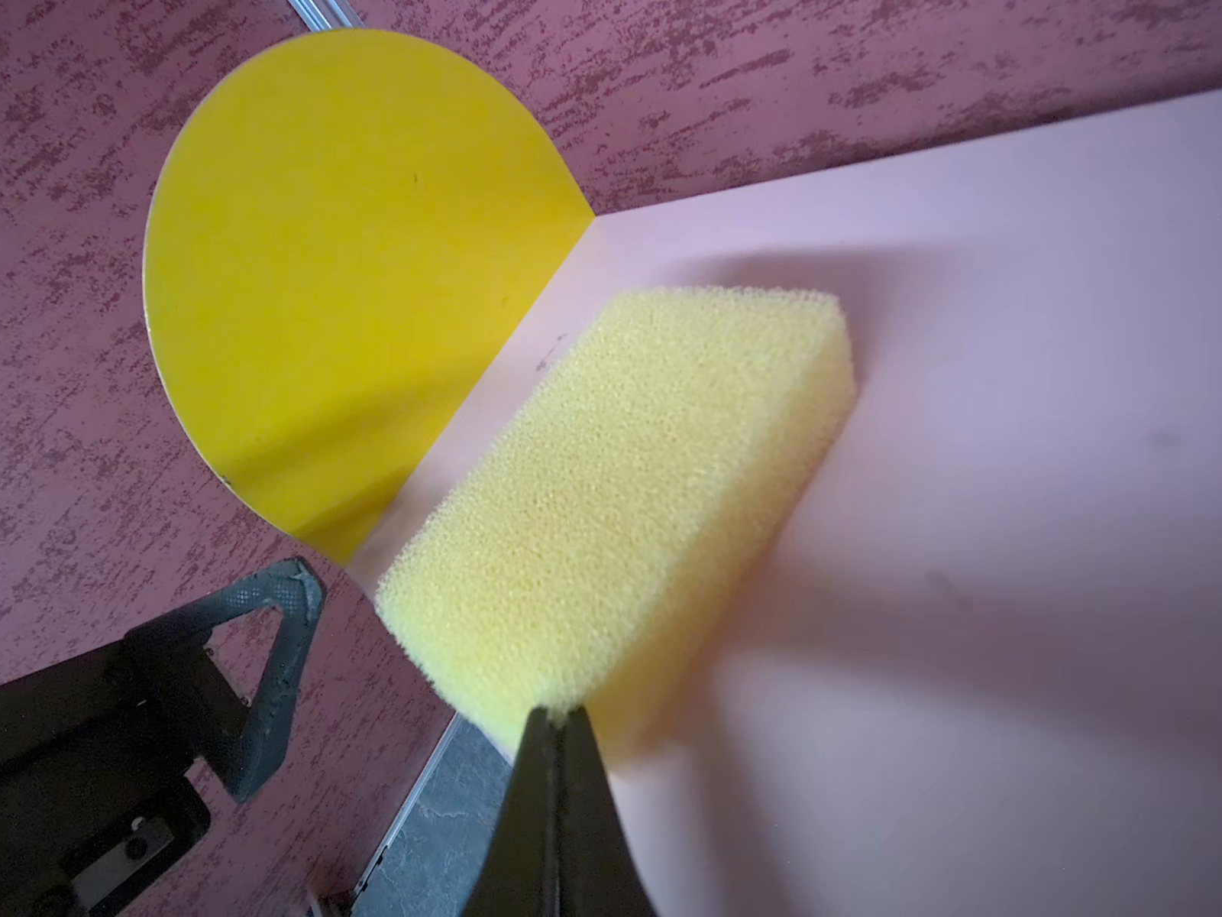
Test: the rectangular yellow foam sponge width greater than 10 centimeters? Nope.
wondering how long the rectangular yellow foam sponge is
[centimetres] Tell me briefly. Around 11.1 centimeters, longest side.
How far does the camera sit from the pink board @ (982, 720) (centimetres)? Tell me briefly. Looks like 8.1 centimeters.
